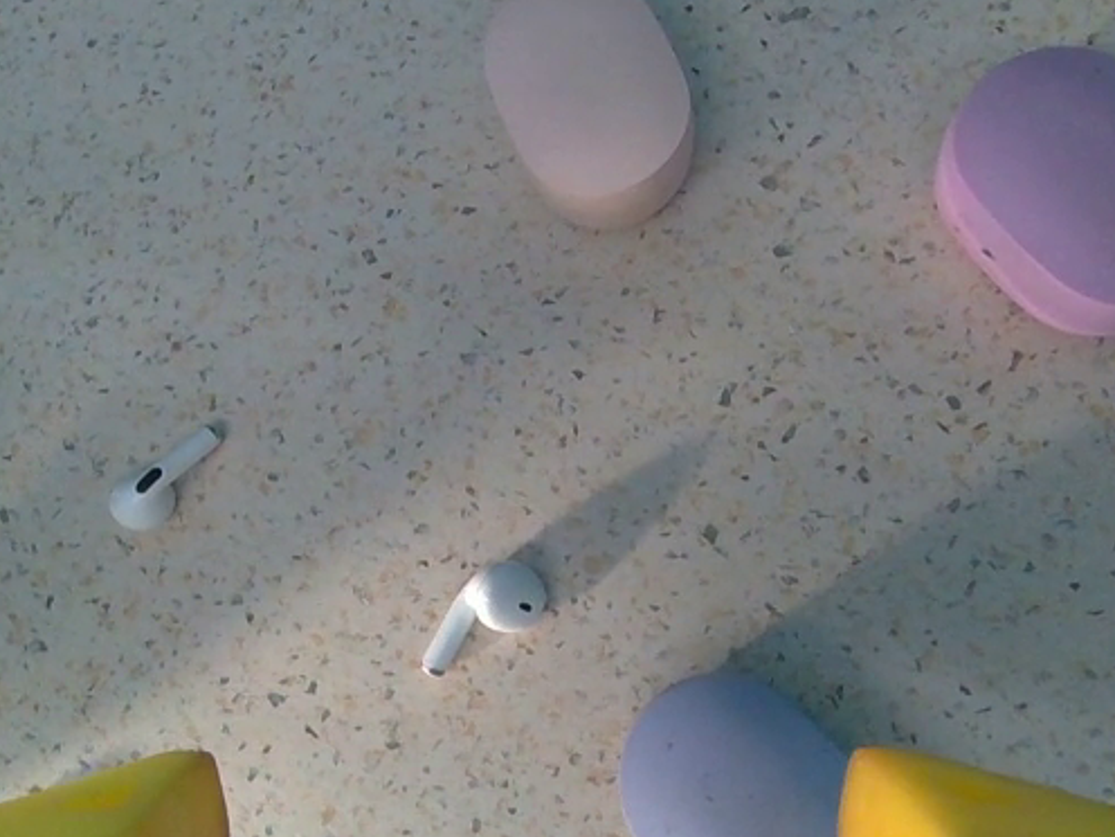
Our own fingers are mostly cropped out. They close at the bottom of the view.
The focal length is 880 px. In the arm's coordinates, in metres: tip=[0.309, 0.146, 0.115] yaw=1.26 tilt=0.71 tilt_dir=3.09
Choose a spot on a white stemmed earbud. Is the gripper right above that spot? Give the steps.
White stemmed earbud: pixel (502, 597)
Spot straight below the gripper: (621, 739)
Offset right in the picture ≈ -0.026 m
Offset up in the picture ≈ 0.029 m
Picture right, in the arm's axes = (cos(yaw), sin(yaw)) = (cos(1.26), sin(1.26)) = (0.306, 0.952)
Picture up, in the arm's axes = (-sin(yaw), cos(yaw)) = (-0.952, 0.306)
Move = offset right · picture right + offset up · picture up = -0.026 · (0.306, 0.952) + 0.029 · (-0.952, 0.306) = (-0.036, -0.016) m
New position = tip + move = (0.309, 0.146) + (-0.036, -0.016) = (0.273, 0.130) m
Length of the move = √((-0.036)² + (-0.016)²) = 0.039 m
Lined up (within 0.02 m)? 0.039 ≥ 0.02, so no
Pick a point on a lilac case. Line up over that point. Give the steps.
Lilac case: pixel (1082, 185)
Spot straight below the gripper: (621, 739)
Offset right in the picture ≈ 0.092 m
Offset up in the picture ≈ 0.102 m
Picture right, in the arm's axes = (cos(yaw), sin(yaw)) = (cos(1.26), sin(1.26)) = (0.306, 0.952)
Picture up, in the arm's axes = (-sin(yaw), cos(yaw)) = (-0.952, 0.306)
Move = offset right · picture right + offset up · picture up = 0.092 · (0.306, 0.952) + 0.102 · (-0.952, 0.306) = (-0.069, 0.119) m
New position = tip + move = (0.309, 0.146) + (-0.069, 0.119) = (0.240, 0.265) m
Length of the move = √((-0.069)² + 0.119²) = 0.138 m
Lined up to begin with (within 0.02 m)? 0.138 ≥ 0.02, so no
